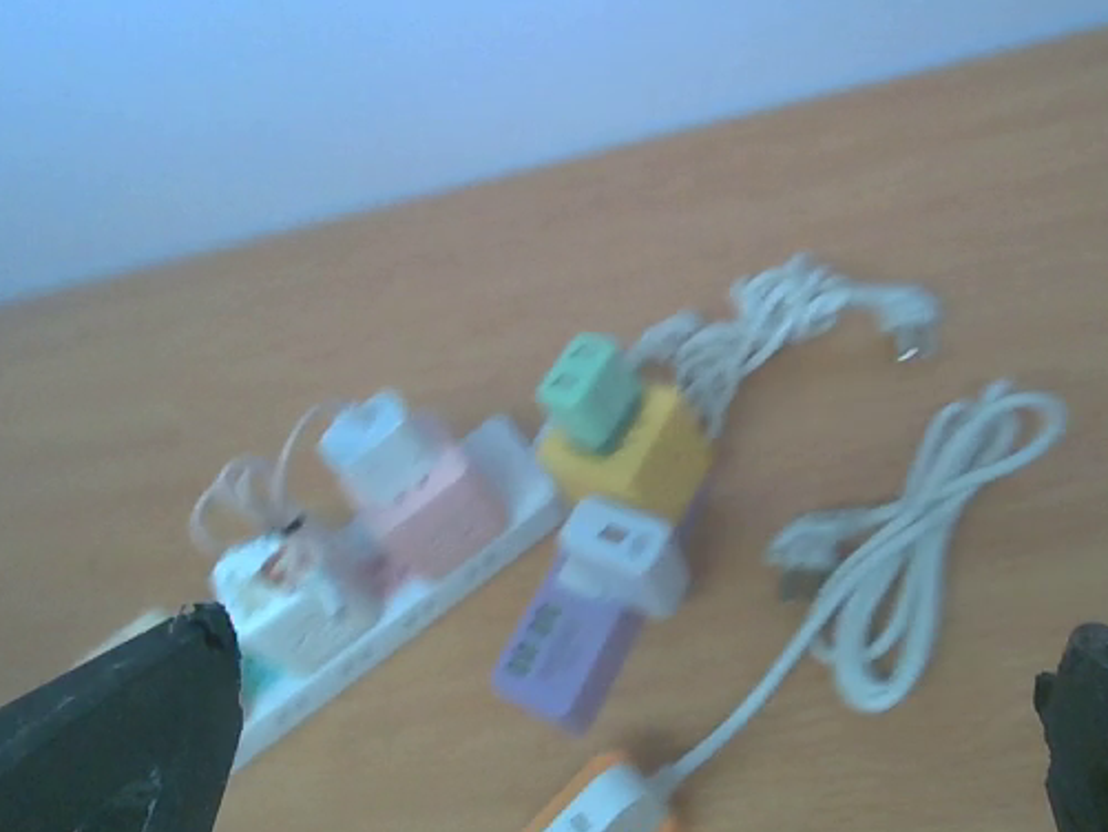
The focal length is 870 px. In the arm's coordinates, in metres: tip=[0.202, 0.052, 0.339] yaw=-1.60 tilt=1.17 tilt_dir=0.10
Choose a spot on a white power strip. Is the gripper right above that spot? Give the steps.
White power strip: at (496, 445)
Going straight down, the gripper lands: below the image
Offset right in the image ≈ -0.181 m
Offset up in the image ≈ 0.262 m
Image right, in the arm's axes = (cos(yaw), sin(yaw)) = (cos(-1.60), sin(-1.60)) = (-0.029, -1.000)
Image up, in the arm's axes = (-sin(yaw), cos(yaw)) = (1.000, -0.029)
Move = offset right × image right + offset up × image up = -0.181 × (-0.029, -1.000) + 0.262 × (1.000, -0.029) = (0.267, 0.173) m
New position = tip + move = (0.202, 0.052) + (0.267, 0.173) = (0.469, 0.225) m
Distance to move = √(0.267² + 0.173²) = 0.318 m
Lined up (within 0.02 m)? 0.318 ≥ 0.02, so no
